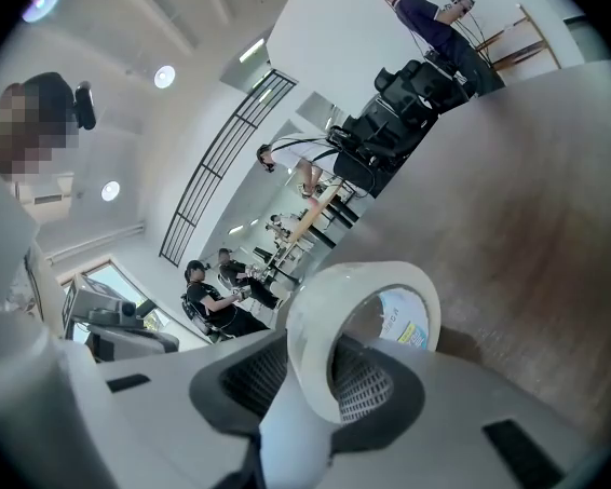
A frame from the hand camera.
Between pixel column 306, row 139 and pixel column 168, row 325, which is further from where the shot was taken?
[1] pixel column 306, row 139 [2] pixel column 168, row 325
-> 2
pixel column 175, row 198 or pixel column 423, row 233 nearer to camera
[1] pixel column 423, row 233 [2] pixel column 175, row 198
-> 1
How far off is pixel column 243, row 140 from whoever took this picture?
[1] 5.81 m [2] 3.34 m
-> 2
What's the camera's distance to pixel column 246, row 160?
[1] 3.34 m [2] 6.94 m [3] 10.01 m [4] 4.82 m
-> 1
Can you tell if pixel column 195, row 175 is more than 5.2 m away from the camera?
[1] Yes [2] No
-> 2
